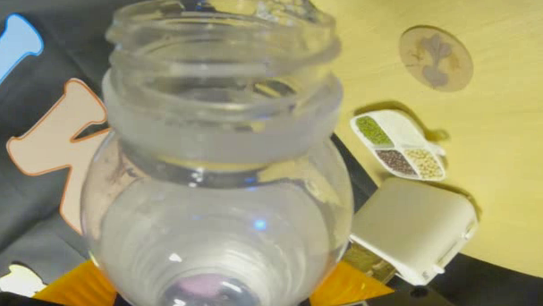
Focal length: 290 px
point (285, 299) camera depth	8.1 centimeters.
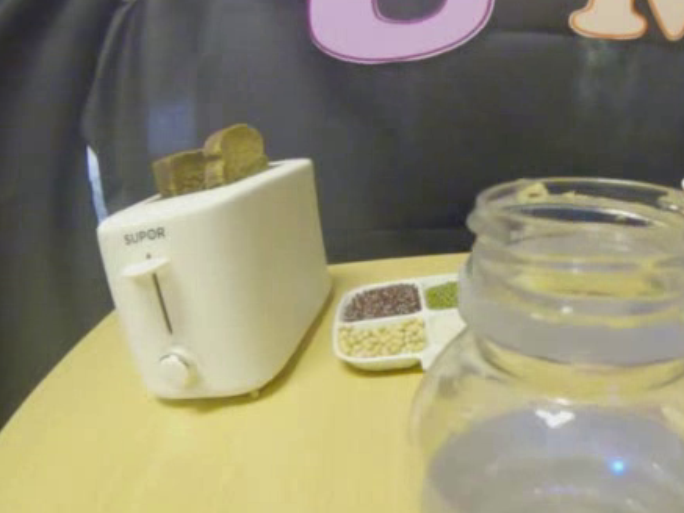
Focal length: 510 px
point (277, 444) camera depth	30.3 centimeters.
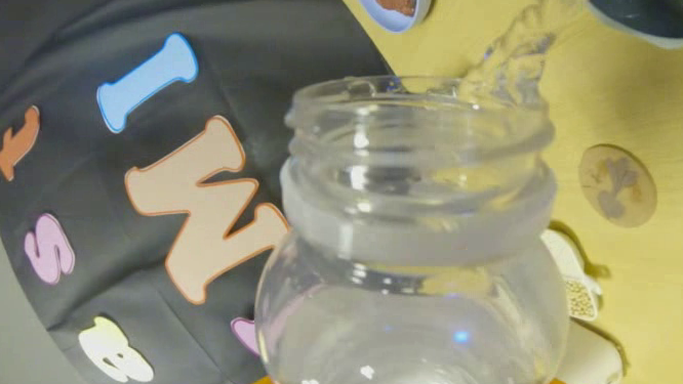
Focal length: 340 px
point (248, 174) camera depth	68.4 centimeters.
